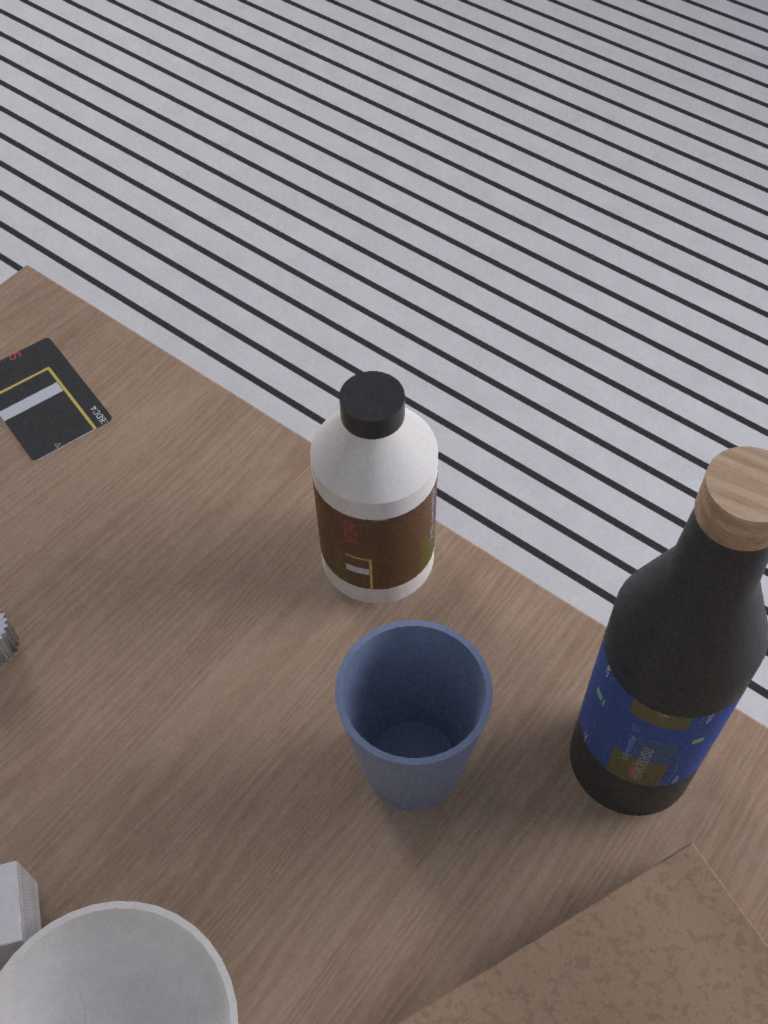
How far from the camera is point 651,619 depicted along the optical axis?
0.407 m

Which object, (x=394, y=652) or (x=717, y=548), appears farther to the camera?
(x=394, y=652)

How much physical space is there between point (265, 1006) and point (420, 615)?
0.207 m

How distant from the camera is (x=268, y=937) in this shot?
49.8 centimetres

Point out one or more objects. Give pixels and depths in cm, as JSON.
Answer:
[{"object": "card", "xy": [46, 400], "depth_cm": 67.8}, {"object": "cup", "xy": [413, 709], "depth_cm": 54.2}]

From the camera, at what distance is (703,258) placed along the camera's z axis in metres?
1.785

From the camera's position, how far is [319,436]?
0.531 metres

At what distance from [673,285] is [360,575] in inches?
52.40

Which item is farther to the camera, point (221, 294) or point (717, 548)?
point (221, 294)

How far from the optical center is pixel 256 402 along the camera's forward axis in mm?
1629

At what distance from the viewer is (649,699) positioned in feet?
1.408

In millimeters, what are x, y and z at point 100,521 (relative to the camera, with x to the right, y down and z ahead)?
(-162, 5, 627)

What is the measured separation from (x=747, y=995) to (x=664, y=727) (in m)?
0.121

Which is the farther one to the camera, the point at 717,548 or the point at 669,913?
the point at 669,913

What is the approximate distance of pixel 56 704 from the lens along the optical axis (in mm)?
564

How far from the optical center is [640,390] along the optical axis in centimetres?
163.0

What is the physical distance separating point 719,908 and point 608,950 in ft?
0.173

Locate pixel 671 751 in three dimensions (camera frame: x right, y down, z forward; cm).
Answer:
(12.0, 10.0, 46.0)
